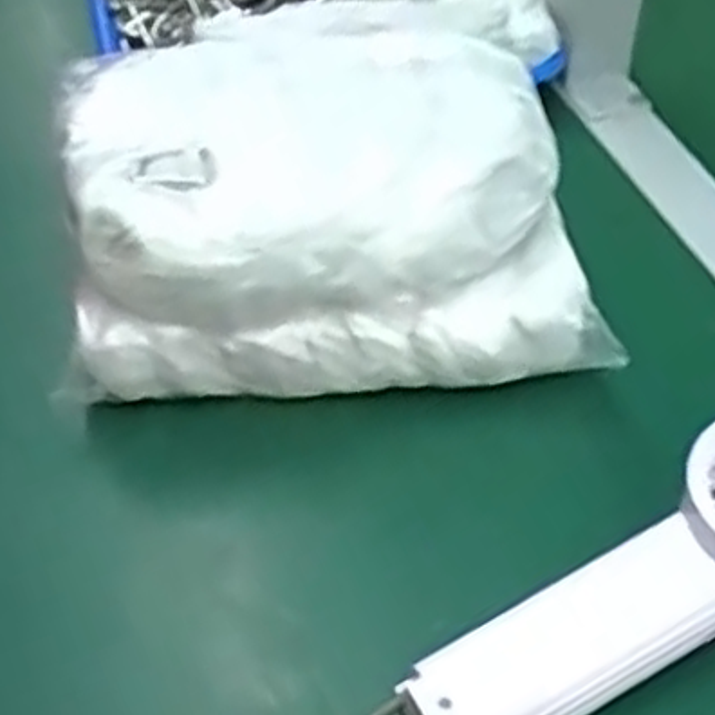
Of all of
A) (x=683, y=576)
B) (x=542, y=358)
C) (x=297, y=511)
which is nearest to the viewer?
(x=683, y=576)

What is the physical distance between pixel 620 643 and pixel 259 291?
190 mm

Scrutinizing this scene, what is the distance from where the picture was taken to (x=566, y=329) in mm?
460

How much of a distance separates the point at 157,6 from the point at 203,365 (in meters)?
0.269

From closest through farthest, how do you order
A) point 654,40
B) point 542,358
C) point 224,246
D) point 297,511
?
point 224,246, point 542,358, point 297,511, point 654,40

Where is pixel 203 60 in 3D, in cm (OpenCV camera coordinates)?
(-7.3, -14.0, 52.5)

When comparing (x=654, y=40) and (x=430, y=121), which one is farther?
(x=654, y=40)

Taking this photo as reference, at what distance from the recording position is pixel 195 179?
44.3 centimetres

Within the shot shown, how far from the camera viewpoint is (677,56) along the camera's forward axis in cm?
145.7

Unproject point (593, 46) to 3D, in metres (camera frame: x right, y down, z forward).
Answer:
(0.129, -0.170, 0.611)

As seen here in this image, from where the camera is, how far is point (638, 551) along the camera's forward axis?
0.383m

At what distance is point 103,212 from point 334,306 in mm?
97

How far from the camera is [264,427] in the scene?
491 millimetres

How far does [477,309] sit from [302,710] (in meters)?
0.179

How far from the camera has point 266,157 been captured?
0.455 meters

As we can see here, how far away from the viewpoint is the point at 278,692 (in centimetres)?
39.4

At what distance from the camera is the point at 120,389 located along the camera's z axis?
46.5 centimetres

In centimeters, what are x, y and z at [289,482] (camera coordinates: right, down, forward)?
(-3.1, 5.7, 50.8)

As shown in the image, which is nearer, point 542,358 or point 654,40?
point 542,358

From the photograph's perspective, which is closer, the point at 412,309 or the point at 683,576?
the point at 683,576

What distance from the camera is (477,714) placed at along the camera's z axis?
0.353 meters

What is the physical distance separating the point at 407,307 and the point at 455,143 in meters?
0.070

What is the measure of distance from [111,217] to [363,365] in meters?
0.118
